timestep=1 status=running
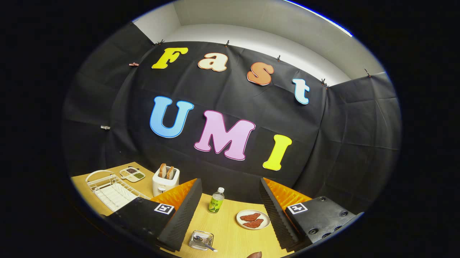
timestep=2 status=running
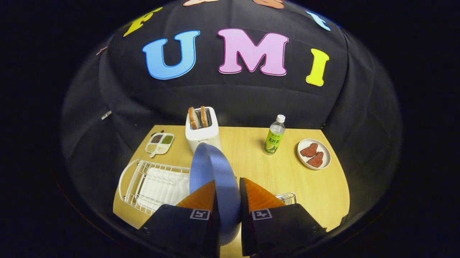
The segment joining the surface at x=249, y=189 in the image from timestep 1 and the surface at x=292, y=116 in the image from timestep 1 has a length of 71.4 cm.
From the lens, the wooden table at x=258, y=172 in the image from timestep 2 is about 43.1 cm away.
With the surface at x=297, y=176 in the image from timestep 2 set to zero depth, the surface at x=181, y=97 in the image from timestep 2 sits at 17.9 cm.
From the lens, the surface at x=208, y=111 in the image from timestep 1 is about 73.9 cm away.
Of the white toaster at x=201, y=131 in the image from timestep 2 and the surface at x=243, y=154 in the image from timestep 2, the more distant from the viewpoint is the surface at x=243, y=154 in the image from timestep 2.
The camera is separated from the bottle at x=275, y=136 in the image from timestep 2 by 41.6 cm.
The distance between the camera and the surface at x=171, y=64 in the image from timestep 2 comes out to 42.2 cm.
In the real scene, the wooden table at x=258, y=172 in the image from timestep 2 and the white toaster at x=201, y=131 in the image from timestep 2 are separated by 27.9 cm, point to point.
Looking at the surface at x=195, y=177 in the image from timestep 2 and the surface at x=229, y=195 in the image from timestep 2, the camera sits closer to the surface at x=229, y=195 in the image from timestep 2.
